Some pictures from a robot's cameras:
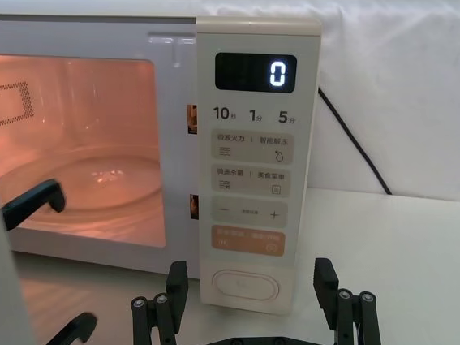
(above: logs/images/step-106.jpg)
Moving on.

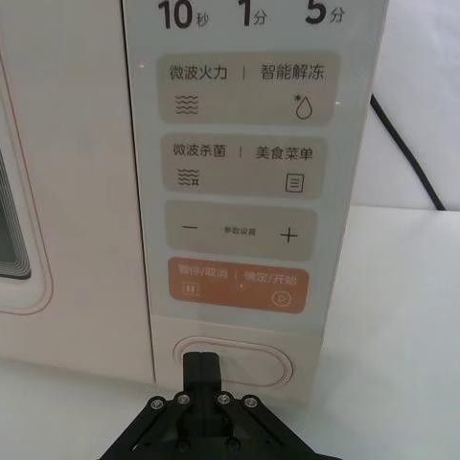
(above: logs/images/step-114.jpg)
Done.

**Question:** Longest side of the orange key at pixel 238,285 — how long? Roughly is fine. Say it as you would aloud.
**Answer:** six centimetres

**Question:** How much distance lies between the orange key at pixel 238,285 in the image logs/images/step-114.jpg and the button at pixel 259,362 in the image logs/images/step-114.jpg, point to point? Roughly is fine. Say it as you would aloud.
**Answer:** four centimetres

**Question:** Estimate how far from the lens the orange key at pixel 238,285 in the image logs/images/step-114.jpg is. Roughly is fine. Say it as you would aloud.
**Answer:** sixteen centimetres

